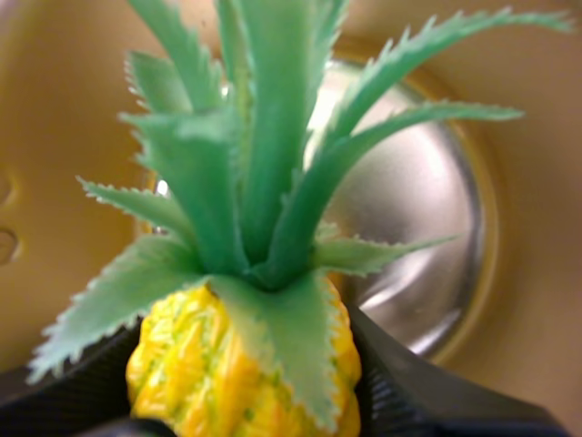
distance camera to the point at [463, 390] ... 6.7 cm
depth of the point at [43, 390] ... 6.7 cm
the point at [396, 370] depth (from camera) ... 7.7 cm
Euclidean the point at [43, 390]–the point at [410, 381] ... 7.2 cm
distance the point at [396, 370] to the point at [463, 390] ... 1.4 cm
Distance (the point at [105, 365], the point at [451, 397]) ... 7.7 cm
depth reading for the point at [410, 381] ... 7.1 cm
